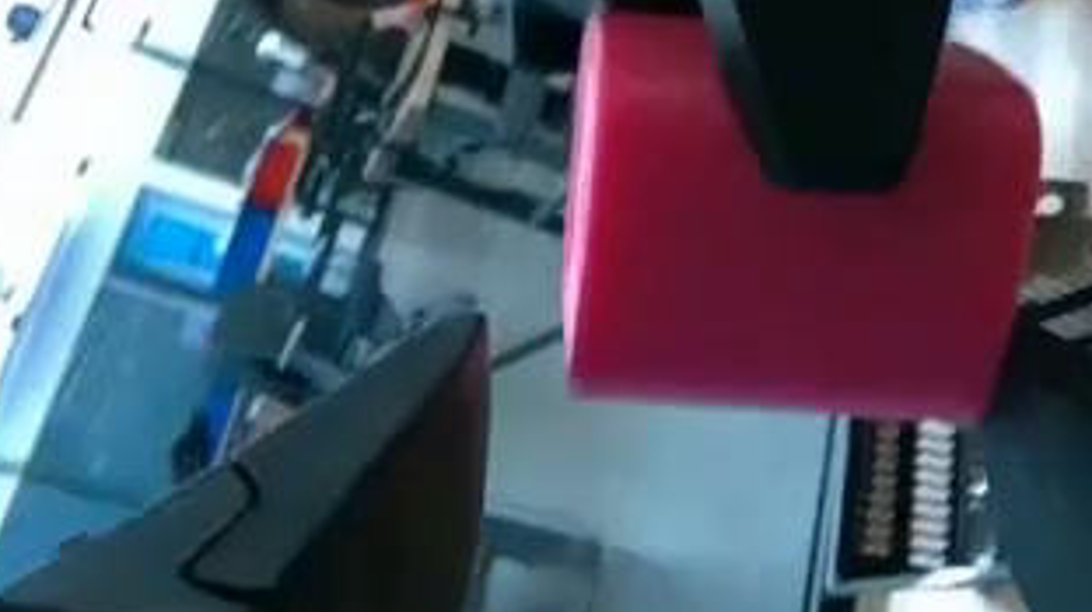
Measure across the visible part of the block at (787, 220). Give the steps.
Real size ≈ 3.8 cm
Opposite edges: (570, 201), (1030, 243)
Size in pixels = √((1030 - 570)² + (243 - 201)²) = 462 px
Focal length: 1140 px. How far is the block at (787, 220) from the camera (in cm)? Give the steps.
Distance from the camera = focal length · real size / size in pixels = 1140 · 3.8 / 462 = 9.4 cm
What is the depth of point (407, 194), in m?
4.005
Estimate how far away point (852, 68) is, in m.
0.087
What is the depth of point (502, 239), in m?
4.100
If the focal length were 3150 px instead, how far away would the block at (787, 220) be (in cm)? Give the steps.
Distance from the camera = focal length · real size / size in pixels = 3150 · 3.8 / 462 = 25.9 cm
